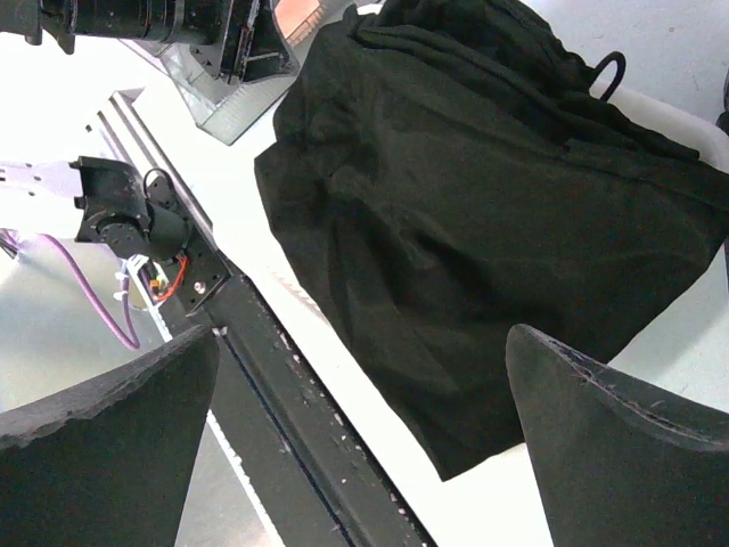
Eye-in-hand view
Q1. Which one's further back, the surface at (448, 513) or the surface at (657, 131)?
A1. the surface at (448, 513)

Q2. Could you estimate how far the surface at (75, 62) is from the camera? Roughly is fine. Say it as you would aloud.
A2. seven hundred three millimetres

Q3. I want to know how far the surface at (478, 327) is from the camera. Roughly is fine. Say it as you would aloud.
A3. three hundred fourteen millimetres

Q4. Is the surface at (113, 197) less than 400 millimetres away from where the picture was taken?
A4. no

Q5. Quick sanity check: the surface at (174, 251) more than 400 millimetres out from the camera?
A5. yes

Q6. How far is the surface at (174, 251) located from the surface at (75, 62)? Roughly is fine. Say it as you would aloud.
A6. three hundred fifty-eight millimetres

